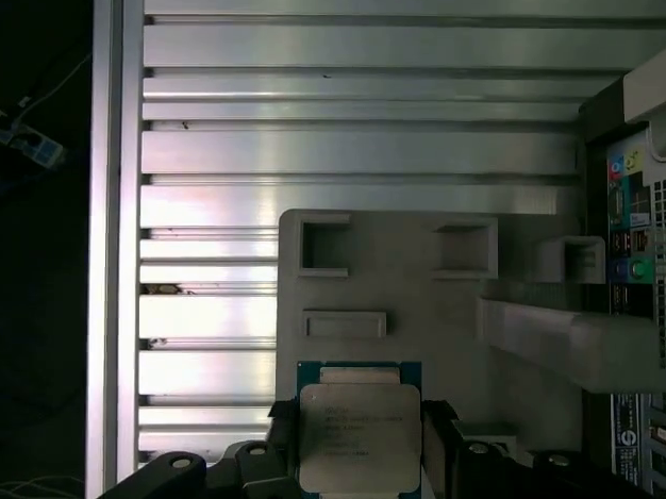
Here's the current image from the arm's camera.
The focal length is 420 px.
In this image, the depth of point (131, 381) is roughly 29.7cm.
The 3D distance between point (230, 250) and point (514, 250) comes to 20.3cm.
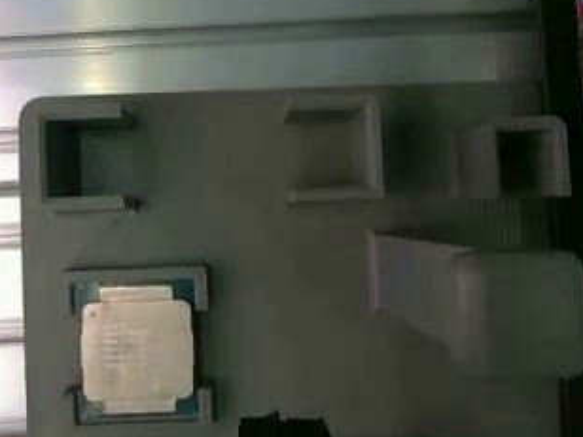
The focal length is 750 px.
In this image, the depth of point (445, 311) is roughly 19.1cm.
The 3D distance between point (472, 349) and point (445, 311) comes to 1.5cm.
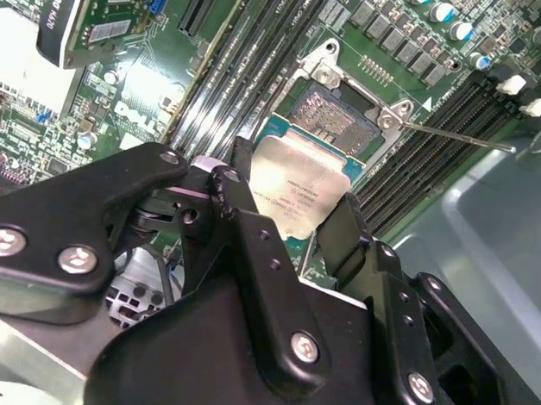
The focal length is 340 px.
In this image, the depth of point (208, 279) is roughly 9.2cm.
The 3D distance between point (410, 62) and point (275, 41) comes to 7.4cm.
